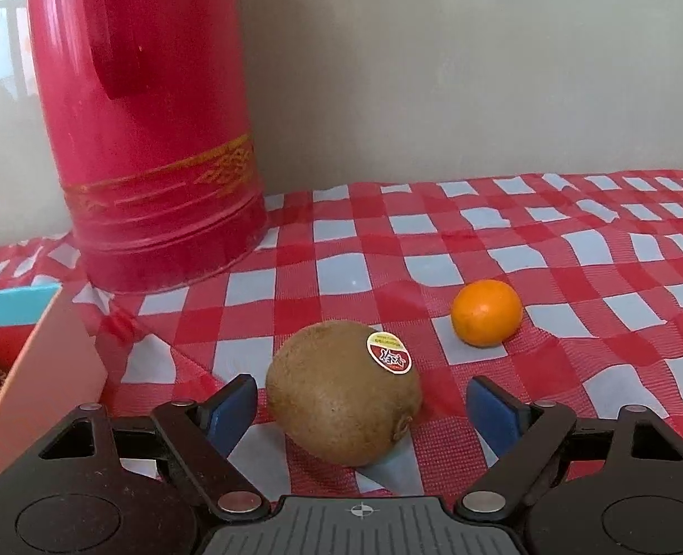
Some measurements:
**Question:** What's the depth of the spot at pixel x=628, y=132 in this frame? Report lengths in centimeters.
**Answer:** The z-distance from the camera to the spot at pixel x=628, y=132 is 38 centimeters.

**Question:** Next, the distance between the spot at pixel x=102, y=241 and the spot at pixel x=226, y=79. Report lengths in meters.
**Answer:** The estimated distance from the spot at pixel x=226, y=79 to the spot at pixel x=102, y=241 is 0.13 meters.

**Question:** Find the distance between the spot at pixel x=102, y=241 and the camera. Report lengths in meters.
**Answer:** Relative to the camera, the spot at pixel x=102, y=241 sits at a depth of 0.24 meters.

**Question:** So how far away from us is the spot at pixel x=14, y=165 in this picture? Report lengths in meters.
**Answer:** From where the picture was taken, the spot at pixel x=14, y=165 is about 0.34 meters away.

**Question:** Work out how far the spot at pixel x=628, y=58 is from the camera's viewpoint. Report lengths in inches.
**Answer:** Looking through the camera, the spot at pixel x=628, y=58 is about 13 inches away.

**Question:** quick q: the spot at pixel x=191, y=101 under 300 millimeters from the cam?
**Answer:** Yes

